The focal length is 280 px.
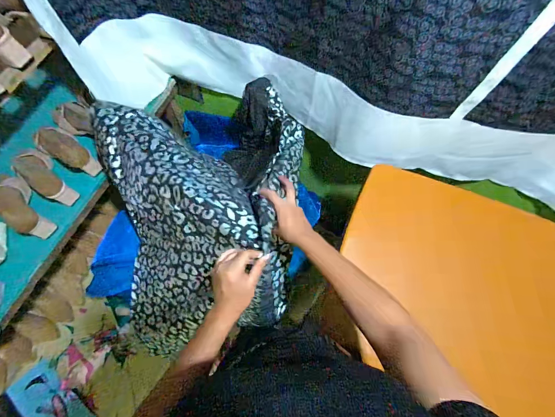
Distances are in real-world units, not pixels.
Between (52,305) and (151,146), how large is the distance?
3.027ft

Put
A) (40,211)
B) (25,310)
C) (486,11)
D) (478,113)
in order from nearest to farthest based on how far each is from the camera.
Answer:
(486,11) → (478,113) → (40,211) → (25,310)

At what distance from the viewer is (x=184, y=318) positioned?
61.9 centimetres

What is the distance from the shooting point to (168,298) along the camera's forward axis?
668 millimetres

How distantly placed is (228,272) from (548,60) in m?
0.625

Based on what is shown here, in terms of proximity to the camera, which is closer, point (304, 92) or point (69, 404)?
point (304, 92)

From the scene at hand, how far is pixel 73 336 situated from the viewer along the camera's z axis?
3.975 ft

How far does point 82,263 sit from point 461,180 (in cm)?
143.6

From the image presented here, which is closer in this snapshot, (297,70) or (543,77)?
(543,77)

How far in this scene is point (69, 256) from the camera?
3.536 feet

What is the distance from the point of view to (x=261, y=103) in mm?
805

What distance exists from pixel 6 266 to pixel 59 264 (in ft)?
1.320

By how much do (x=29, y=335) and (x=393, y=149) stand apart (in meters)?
1.475

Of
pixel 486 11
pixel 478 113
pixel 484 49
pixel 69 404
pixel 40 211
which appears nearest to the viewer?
pixel 486 11

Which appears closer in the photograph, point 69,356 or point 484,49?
point 484,49

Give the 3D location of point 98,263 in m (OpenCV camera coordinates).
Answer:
(-0.561, 0.173, 0.872)

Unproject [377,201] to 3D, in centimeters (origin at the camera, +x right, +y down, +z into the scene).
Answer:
(26.7, -1.9, 74.1)

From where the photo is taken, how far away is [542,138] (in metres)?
0.659

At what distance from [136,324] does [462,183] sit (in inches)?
41.90

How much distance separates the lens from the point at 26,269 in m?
0.702

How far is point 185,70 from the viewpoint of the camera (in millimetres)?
898

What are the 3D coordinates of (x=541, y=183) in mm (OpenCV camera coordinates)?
(742, -71, 779)

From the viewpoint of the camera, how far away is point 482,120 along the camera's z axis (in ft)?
1.998
